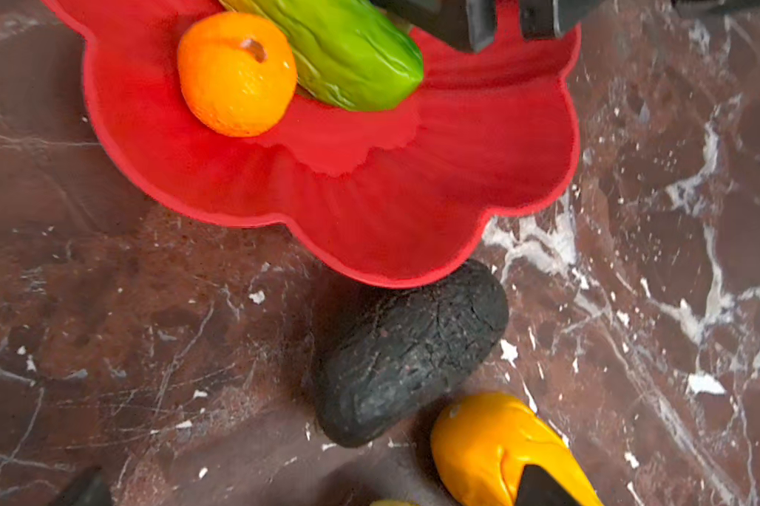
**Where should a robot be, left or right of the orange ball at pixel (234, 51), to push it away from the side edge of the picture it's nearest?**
left

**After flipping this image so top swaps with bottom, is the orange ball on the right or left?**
left

